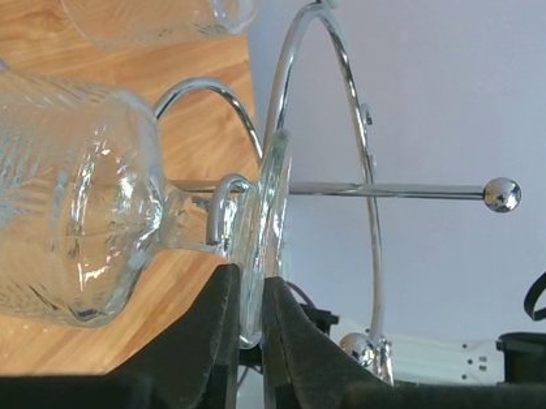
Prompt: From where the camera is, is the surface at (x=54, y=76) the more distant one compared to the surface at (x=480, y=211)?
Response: no

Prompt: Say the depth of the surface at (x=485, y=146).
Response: 83.8 cm

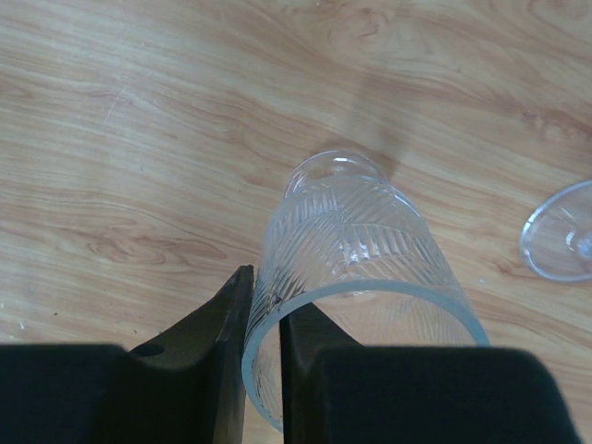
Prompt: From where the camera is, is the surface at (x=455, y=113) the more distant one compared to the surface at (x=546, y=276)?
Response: no

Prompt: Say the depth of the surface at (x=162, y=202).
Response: 21.7 cm

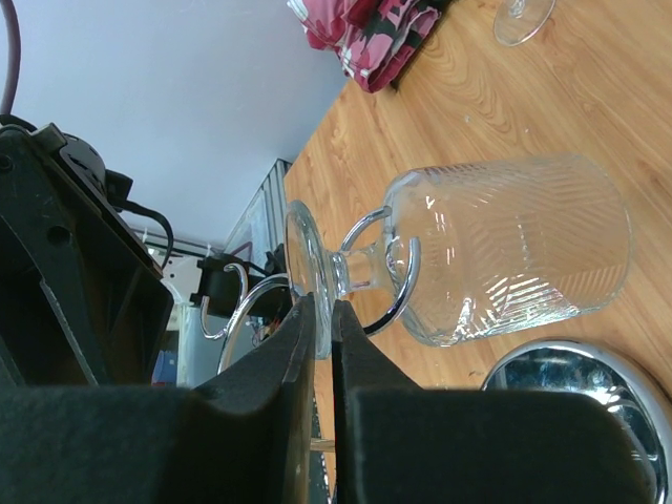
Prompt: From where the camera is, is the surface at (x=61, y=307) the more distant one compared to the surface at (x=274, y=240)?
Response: no

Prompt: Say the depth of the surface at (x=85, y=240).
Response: 19.4 cm

